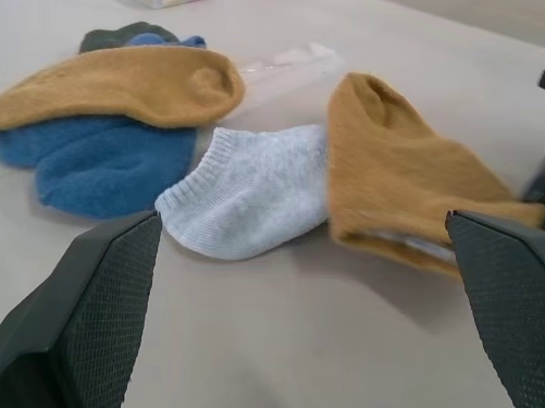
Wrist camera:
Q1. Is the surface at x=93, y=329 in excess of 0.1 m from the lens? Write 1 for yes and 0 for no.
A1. 0

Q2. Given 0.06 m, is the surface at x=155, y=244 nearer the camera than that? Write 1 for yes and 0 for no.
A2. 0

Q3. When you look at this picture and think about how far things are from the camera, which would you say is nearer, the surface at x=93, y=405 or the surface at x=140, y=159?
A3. surface at x=93, y=405

